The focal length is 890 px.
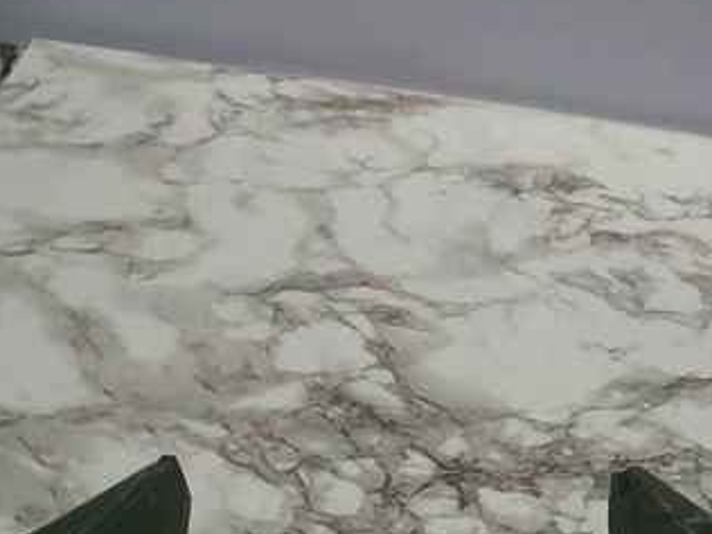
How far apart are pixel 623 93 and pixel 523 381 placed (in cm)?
27.1

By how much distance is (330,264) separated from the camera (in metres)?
0.567

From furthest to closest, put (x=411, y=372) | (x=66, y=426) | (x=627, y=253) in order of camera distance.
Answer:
(x=627, y=253) → (x=411, y=372) → (x=66, y=426)

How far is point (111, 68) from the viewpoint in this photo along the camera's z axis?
69.1 cm

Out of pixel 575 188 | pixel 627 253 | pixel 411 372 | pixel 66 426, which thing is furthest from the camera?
pixel 575 188

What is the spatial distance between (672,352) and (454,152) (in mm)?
217

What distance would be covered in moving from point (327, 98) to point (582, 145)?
0.192m

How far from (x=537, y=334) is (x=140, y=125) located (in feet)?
1.040

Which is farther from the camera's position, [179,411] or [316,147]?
[316,147]

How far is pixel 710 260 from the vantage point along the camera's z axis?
582 mm

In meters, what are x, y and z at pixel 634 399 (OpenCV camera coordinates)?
(0.164, 0.077, 0.502)

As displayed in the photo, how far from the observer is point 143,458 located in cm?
46.9

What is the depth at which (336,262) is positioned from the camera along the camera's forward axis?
568 mm

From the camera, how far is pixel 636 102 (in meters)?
0.667

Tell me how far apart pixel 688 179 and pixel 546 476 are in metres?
0.283

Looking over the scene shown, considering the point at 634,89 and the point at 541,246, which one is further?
the point at 634,89

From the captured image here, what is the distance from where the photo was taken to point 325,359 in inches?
20.33

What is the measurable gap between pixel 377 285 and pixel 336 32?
0.712 feet

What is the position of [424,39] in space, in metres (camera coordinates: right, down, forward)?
(0.051, -0.164, 0.664)

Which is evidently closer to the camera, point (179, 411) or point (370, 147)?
point (179, 411)

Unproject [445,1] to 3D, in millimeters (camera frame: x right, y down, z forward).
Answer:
(64, -184, 640)

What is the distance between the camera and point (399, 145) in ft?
2.119

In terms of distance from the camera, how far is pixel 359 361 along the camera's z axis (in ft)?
1.692
